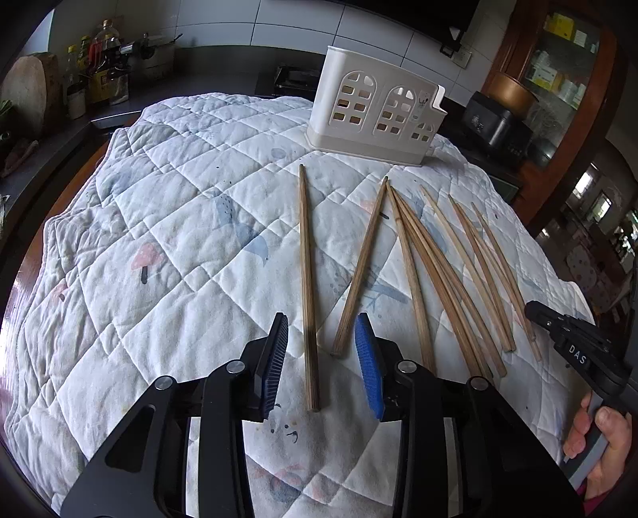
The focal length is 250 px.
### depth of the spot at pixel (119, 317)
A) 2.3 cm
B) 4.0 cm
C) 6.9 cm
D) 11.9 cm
D

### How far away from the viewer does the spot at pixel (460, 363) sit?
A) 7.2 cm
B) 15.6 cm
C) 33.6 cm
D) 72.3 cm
B

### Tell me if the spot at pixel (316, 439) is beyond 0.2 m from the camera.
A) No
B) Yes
A

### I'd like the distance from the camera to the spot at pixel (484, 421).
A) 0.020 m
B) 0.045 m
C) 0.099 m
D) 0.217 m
B

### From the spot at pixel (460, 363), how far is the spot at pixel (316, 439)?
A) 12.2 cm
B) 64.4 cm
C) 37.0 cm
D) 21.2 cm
A

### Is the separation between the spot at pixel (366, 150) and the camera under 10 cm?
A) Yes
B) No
B

